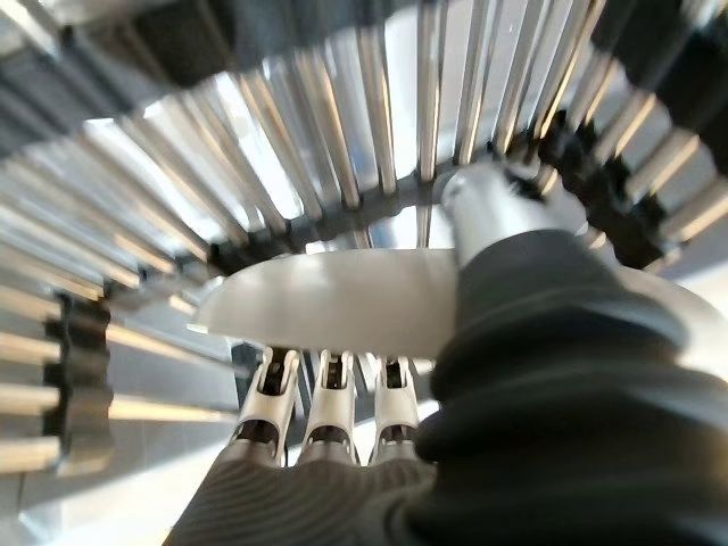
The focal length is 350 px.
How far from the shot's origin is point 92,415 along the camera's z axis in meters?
0.113

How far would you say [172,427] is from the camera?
0.810 ft

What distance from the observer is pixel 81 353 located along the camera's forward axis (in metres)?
0.118

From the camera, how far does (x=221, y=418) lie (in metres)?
0.245

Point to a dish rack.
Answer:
[286,147]

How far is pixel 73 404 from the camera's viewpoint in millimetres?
109

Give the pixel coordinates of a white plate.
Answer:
(341, 300)

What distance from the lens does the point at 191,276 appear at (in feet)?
0.463

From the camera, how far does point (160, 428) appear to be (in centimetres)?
24.7
